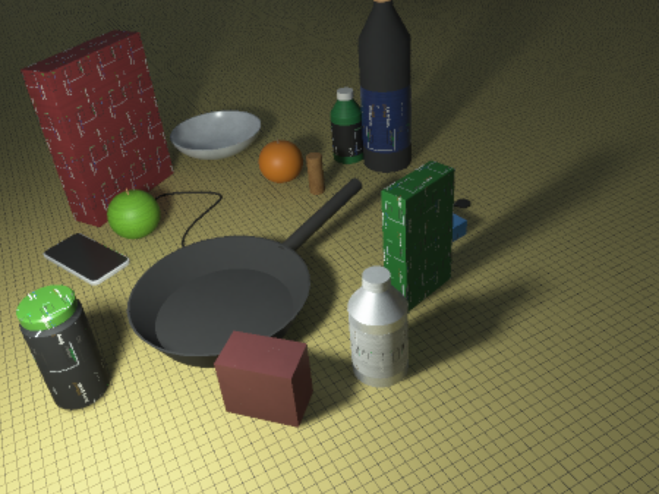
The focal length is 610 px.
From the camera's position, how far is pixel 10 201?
112.5cm

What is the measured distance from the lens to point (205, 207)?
1.055m

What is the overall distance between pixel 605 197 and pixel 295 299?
0.535 meters

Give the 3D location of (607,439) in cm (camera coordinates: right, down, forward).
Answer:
(27.9, 19.2, 63.7)

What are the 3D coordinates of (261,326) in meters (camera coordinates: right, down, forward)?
(-0.089, 0.102, 0.799)

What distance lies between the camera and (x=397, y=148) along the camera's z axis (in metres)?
1.078

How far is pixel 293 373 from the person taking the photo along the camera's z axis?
63.4cm

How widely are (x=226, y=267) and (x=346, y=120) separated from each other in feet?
1.203

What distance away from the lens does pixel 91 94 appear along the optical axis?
0.945 m

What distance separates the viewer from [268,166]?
1059 mm

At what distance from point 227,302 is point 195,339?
75 mm

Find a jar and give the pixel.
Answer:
[63, 346]

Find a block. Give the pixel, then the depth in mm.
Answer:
(265, 378), 640 mm

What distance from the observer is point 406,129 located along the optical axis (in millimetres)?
1069

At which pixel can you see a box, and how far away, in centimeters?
(419, 230), 74.8 centimeters

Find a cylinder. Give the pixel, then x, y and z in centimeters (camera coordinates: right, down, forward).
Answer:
(315, 173), at (-2.4, -12.5, 103.4)

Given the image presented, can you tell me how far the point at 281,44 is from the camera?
1.759 m

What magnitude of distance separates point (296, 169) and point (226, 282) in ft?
0.931

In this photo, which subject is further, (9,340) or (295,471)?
(9,340)
